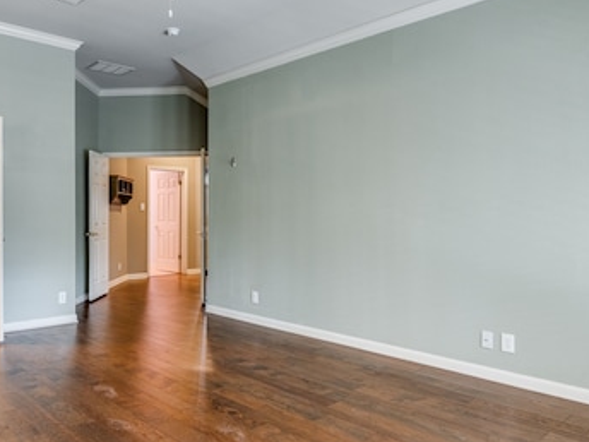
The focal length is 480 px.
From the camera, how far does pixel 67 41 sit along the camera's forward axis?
197 inches

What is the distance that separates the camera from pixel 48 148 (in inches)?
194

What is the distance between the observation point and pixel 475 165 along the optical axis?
4144mm

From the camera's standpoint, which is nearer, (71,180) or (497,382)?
(497,382)

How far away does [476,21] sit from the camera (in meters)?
4.15

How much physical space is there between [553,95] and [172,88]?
4842 millimetres

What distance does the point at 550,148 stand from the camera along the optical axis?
12.5 feet

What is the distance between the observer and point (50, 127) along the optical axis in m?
4.94

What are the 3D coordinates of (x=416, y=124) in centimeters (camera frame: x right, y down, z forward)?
(99, -82, 445)

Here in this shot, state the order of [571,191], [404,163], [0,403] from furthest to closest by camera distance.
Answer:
[404,163] > [571,191] > [0,403]

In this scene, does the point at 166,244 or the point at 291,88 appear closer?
the point at 291,88

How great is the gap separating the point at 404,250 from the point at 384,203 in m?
0.48

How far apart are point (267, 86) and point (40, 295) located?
3443 mm

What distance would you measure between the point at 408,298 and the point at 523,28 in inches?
87.5

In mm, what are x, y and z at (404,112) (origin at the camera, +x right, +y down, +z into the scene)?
(904, -939, 4519)

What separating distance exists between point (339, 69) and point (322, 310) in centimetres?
239

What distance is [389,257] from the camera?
456 cm

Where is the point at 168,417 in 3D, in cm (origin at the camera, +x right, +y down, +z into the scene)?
(-78, 121, 283)

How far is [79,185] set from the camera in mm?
6267

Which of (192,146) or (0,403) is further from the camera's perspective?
(192,146)

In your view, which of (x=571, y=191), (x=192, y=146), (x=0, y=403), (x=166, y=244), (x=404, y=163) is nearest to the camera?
(x=0, y=403)

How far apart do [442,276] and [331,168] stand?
4.86 ft

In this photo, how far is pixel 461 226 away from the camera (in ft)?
13.8
